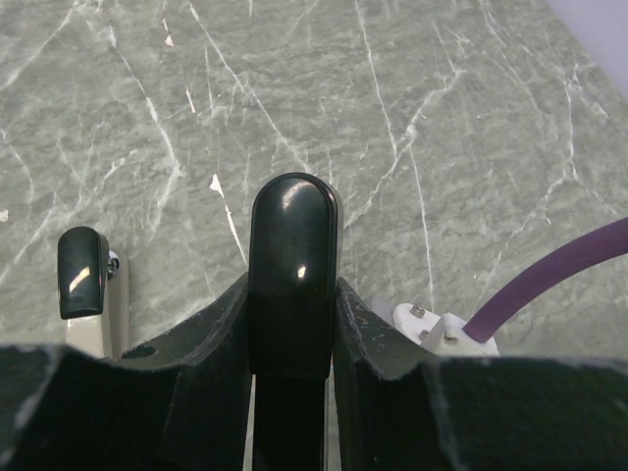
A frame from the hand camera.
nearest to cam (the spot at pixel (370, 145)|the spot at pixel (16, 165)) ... spot at pixel (16, 165)
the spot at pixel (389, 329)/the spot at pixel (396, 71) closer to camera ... spot at pixel (389, 329)
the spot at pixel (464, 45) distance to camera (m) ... 0.533
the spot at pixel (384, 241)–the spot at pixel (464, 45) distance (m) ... 0.344
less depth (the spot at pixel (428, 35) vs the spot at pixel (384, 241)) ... spot at pixel (384, 241)
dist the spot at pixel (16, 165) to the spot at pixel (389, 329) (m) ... 0.382
